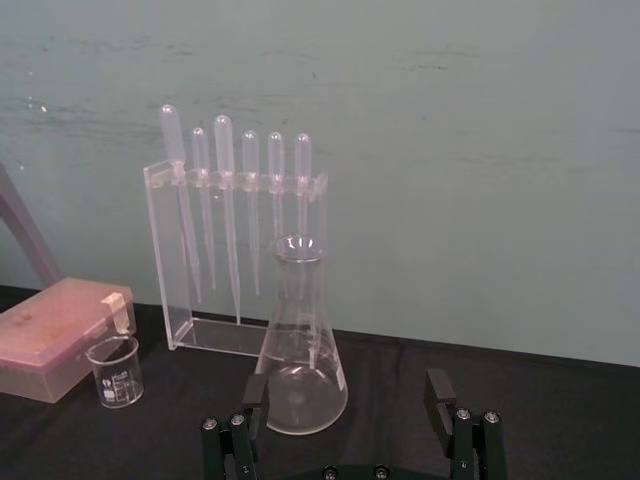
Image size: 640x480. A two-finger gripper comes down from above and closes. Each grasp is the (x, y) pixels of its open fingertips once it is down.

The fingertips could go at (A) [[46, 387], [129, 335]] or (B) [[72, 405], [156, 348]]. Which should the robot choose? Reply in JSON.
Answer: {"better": "B", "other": "misses"}

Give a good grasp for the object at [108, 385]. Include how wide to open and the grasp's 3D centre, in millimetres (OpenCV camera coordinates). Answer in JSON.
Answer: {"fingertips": [[80, 387], [155, 362]], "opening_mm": 60, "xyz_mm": [-180, 113, 344]}

